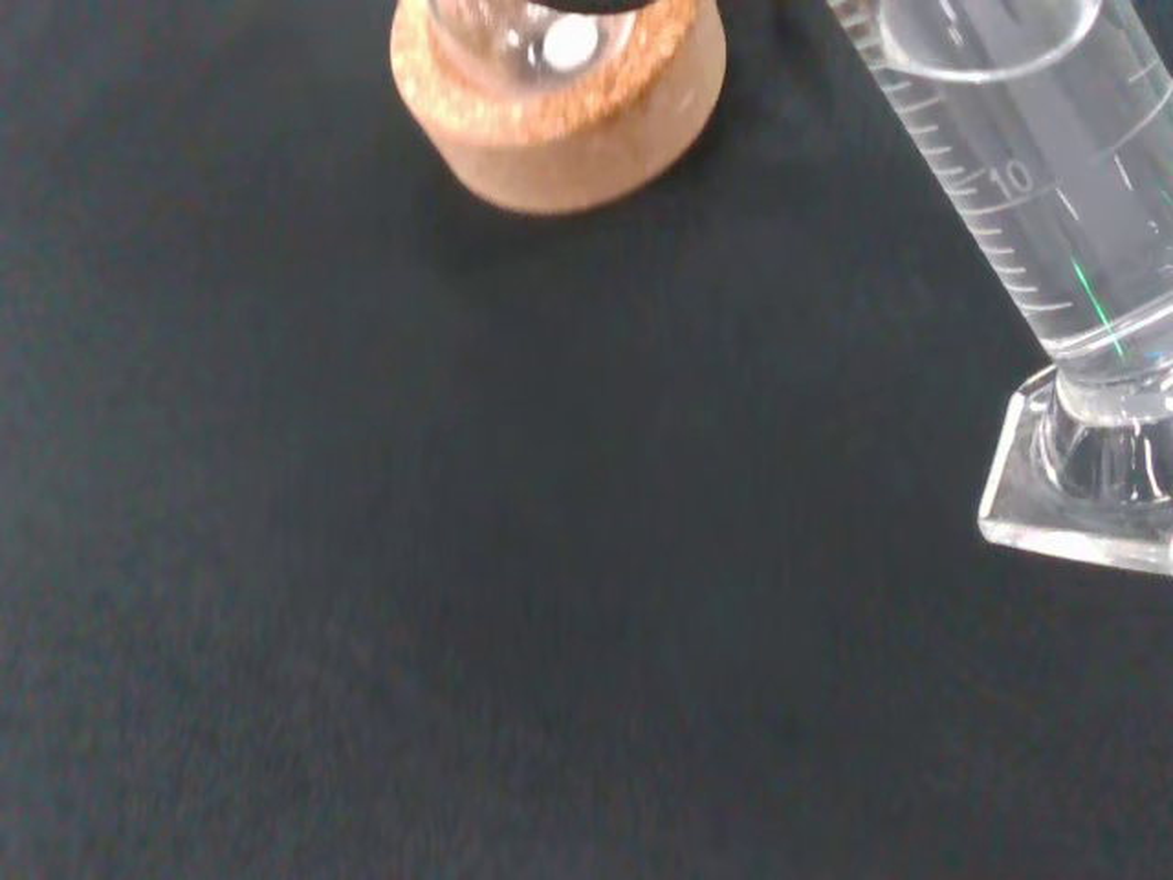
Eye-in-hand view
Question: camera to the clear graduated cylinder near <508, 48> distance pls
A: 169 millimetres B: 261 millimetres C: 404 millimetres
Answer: B

